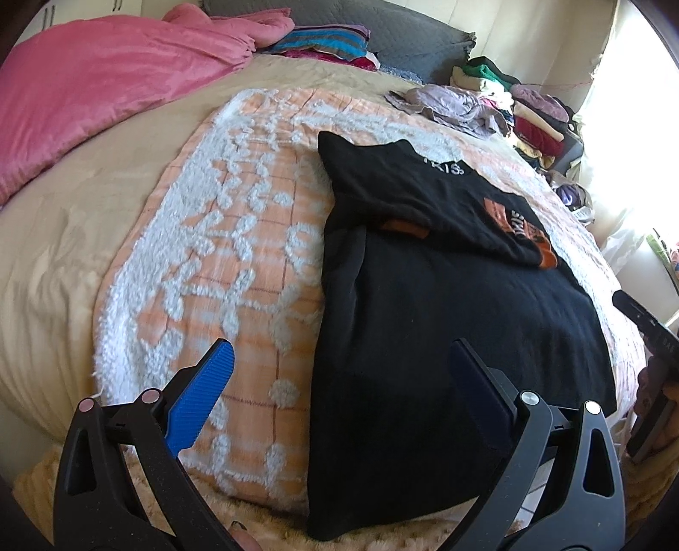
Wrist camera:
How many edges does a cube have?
Twelve
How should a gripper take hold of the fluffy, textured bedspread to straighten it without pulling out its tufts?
Grip it gently by an edge with a broad hold, and pull slowly rather than tugging on the tufts.
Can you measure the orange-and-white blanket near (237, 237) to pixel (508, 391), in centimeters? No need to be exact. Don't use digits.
Twenty-one centimetres.
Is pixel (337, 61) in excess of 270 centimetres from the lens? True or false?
False.
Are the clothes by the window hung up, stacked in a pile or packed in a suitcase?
Stacked in a pile
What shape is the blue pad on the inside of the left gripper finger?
It is a flat, slanted strip, roughly a long four-sided shape.
